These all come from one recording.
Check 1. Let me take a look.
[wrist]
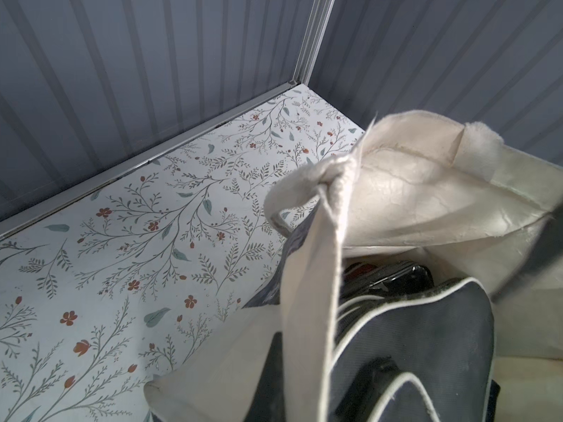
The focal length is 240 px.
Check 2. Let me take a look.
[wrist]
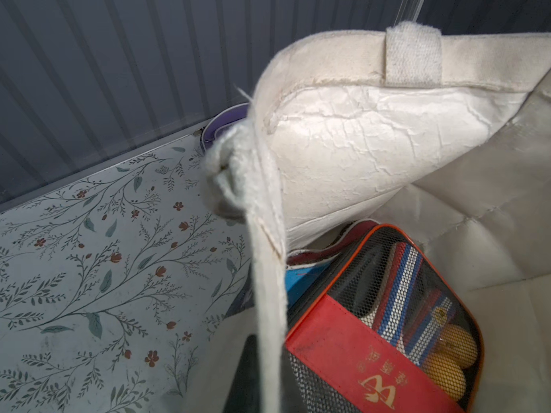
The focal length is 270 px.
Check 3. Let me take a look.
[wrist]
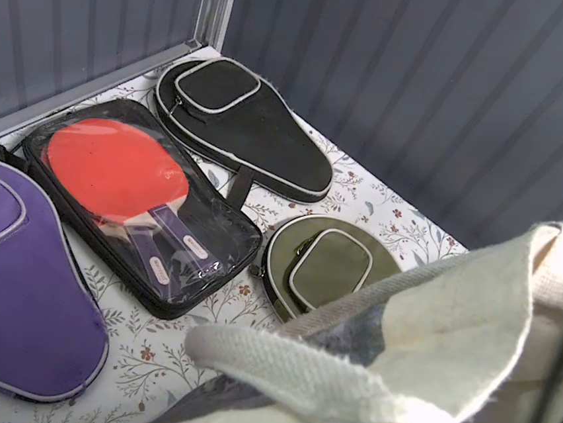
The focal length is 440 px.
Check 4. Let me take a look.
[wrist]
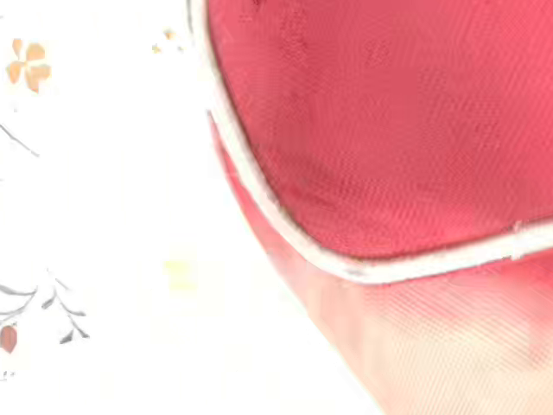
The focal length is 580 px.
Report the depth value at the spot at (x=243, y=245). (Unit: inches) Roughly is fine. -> 8
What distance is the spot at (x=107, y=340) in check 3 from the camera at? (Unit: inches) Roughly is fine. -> 16
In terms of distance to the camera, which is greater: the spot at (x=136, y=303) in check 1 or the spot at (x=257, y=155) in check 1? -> spot at (x=257, y=155) in check 1
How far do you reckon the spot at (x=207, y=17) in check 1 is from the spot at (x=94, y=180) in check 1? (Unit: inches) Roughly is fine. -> 12
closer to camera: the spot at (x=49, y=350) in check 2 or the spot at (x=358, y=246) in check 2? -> spot at (x=358, y=246) in check 2
